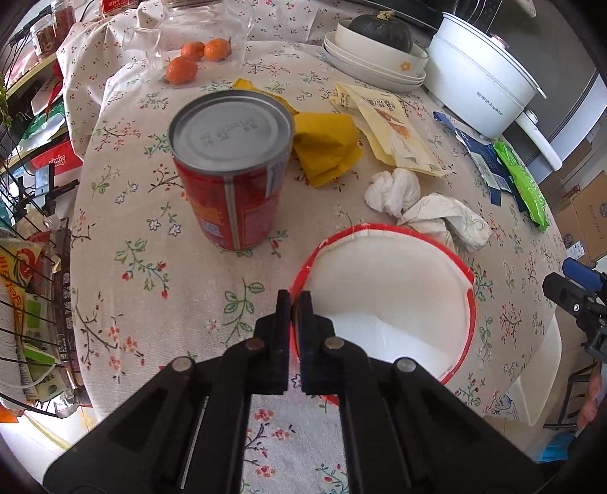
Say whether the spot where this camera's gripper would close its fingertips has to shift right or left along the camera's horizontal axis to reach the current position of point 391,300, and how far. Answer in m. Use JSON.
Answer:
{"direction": "right", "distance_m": 0.057}

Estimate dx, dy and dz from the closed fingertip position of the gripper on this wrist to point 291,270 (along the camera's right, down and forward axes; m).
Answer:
(-0.001, -0.015, 0.019)

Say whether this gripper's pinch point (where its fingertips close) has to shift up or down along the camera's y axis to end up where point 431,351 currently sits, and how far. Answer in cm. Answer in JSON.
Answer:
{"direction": "down", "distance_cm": 3.0}

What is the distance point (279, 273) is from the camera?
0.147 m

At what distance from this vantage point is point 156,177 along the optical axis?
163 mm

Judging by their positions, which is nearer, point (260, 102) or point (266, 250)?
point (260, 102)

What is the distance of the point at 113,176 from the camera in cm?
15.6

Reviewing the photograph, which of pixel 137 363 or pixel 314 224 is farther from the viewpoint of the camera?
pixel 314 224

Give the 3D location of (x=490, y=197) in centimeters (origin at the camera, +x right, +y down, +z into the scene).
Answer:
(26.4, -5.6, 22.6)

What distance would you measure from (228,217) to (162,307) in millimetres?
78

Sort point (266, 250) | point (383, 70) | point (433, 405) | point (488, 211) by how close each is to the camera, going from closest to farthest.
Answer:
point (433, 405) → point (266, 250) → point (488, 211) → point (383, 70)

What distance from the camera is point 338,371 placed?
6.9cm

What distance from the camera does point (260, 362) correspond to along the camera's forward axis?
0.240 ft

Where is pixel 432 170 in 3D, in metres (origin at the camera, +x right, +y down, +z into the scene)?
(0.132, -0.065, 0.188)

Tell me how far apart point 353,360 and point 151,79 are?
369 millimetres

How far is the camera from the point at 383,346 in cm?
11.5

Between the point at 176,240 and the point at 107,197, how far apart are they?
3.37 inches

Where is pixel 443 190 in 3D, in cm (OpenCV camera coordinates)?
(16.2, -5.2, 21.1)

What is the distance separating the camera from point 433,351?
106 mm

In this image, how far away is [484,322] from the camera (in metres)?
0.153

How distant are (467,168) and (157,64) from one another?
472 mm

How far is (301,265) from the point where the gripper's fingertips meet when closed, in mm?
28

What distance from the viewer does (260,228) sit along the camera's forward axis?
0.408ft

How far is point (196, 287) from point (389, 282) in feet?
0.382

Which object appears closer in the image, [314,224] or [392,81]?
[314,224]

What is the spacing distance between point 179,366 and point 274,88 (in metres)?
0.280

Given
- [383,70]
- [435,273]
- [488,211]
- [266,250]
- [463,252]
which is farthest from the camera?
[383,70]
